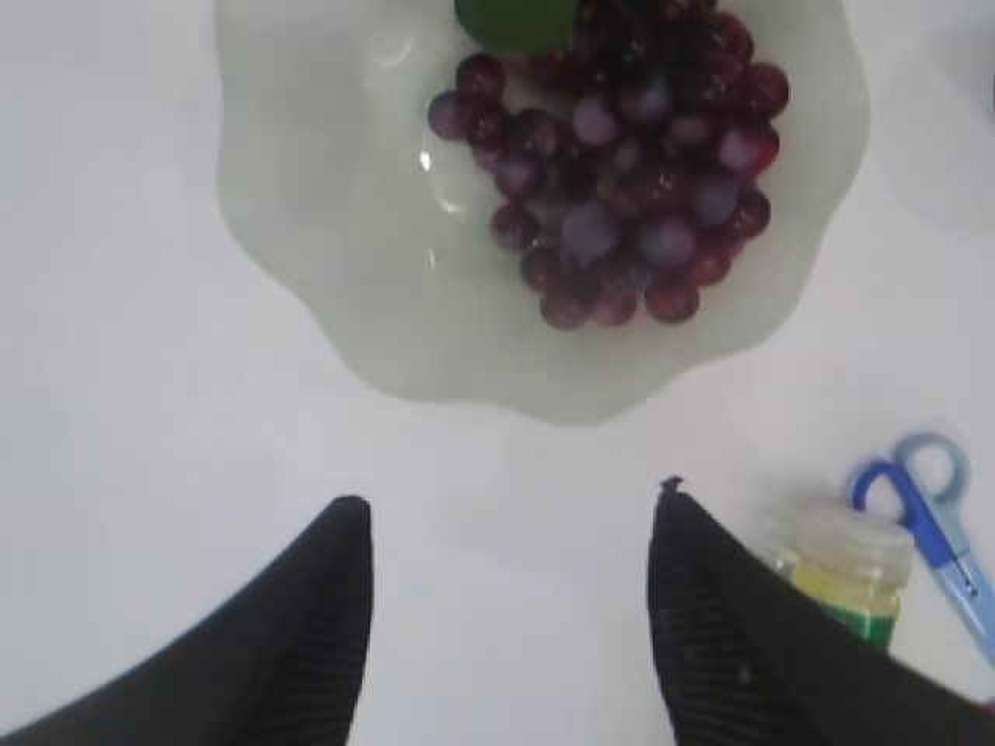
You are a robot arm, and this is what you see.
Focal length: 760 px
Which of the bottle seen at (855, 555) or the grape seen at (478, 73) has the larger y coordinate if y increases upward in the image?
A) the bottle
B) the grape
B)
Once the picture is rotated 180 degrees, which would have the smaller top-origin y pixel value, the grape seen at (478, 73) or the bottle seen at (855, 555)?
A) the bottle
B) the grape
A)
